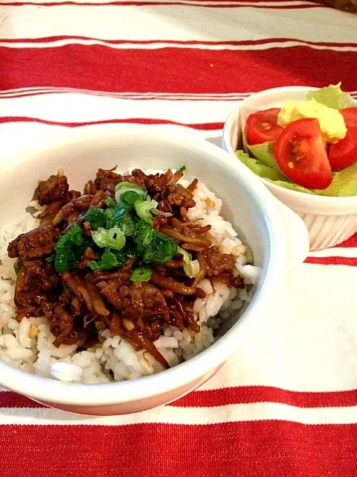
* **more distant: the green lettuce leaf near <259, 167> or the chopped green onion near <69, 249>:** the green lettuce leaf
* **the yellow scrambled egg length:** 3.9 cm
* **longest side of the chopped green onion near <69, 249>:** 2.3 cm
